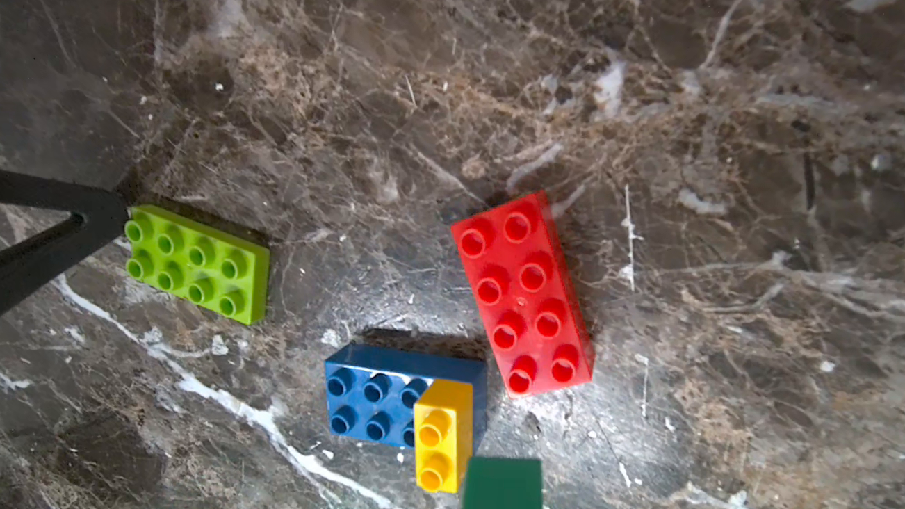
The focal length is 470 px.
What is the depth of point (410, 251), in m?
0.189
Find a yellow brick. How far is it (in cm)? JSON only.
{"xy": [445, 402], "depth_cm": 16.4}
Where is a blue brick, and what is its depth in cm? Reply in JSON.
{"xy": [376, 379], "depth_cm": 18.4}
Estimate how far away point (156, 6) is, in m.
0.187
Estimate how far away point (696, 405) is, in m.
0.177
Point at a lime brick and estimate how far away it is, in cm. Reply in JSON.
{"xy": [205, 265], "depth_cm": 19.8}
